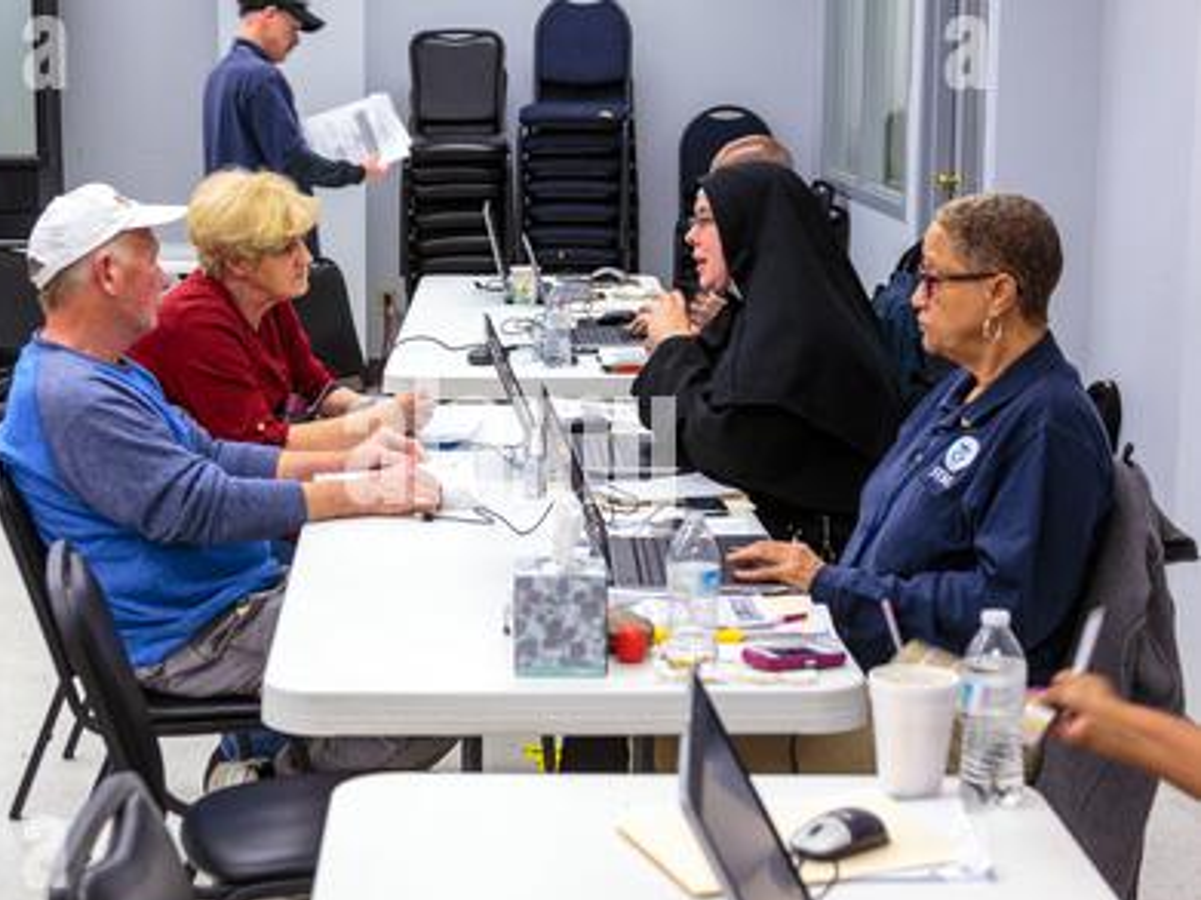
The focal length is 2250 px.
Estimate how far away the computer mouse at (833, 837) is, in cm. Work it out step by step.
Endpoints: (790, 849), (884, 822)
True size ≈ 10.5 cm
Apparent size = √((884 - 790)² + (849 - 822)²) = 98 px
Depth = focal length × true size / apparent size = 2250 × 10.5 / 98 = 241.1 cm
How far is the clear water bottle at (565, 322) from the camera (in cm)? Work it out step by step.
Endpoints: (568, 280), (551, 367)
True size ≈ 23.1 cm
Apparent size = √((568 - 551)² + (367 - 280)²) = 89 px
Depth = focal length × true size / apparent size = 2250 × 23.1 / 89 = 584.0 cm
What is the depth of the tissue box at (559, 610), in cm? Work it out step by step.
Endpoints: (549, 558), (549, 677)
True size ≈ 15.9 cm
Apparent size = 677 - 558 = 119 px
Depth = focal length × true size / apparent size = 2250 × 15.9 / 119 = 300.6 cm
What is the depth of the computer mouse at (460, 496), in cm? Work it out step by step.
Endpoints: (440, 504), (485, 508)
True size ≈ 8.4 cm
Apparent size = √((485 - 440)² + (508 - 504)²) = 45 px
Depth = focal length × true size / apparent size = 2250 × 8.4 / 45 = 420.0 cm
